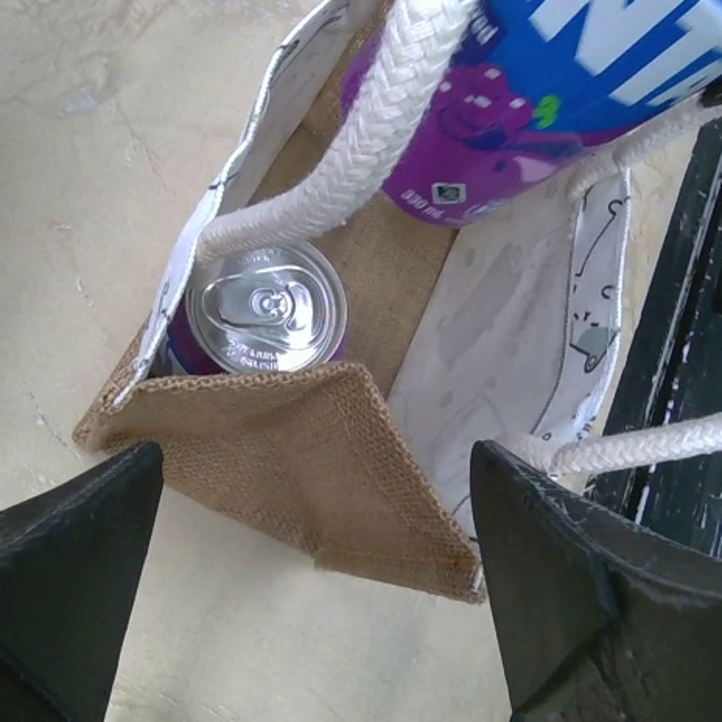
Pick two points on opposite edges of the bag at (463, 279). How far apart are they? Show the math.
True size: about 13.6 cm
Opposite edges: (231, 157), (616, 361)
Apparent size = sqrt((616 - 231)^2 + (361 - 157)^2) = 436 px
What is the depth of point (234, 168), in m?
0.165
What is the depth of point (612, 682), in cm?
7.2
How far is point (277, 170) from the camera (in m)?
0.338
